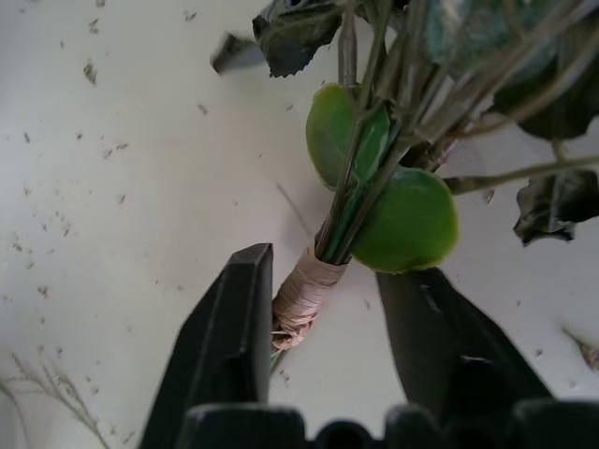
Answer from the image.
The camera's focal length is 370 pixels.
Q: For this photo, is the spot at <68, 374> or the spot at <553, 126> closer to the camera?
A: The spot at <553, 126> is closer.
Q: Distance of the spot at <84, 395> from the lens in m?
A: It's about 0.155 m away.
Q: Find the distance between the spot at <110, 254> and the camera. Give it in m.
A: It's roughly 0.141 m from the lens.
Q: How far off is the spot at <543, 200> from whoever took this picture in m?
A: Roughly 0.082 m from the viewpoint.
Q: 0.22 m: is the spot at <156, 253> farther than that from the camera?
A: no
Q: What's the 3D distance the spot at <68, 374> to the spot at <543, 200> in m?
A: They're about 0.183 m apart.
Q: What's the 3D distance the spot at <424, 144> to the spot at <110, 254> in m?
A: approx 0.121 m
